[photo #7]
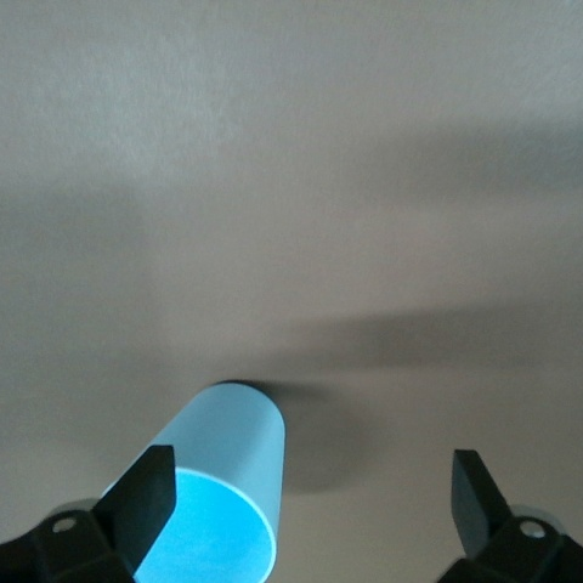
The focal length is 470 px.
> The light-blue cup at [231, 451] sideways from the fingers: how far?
Left 38 mm
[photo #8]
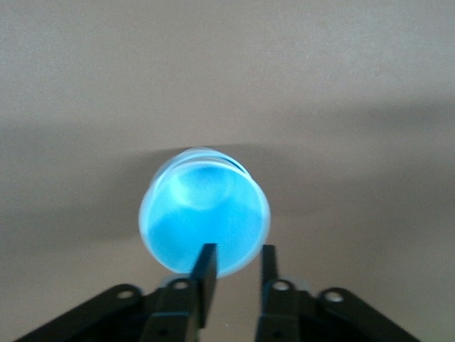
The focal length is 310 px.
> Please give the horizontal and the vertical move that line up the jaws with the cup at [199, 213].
Left 41 mm and up 3 mm
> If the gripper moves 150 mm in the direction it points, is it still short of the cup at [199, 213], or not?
No
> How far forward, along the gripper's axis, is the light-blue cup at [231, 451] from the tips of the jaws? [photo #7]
Approximately 38 mm
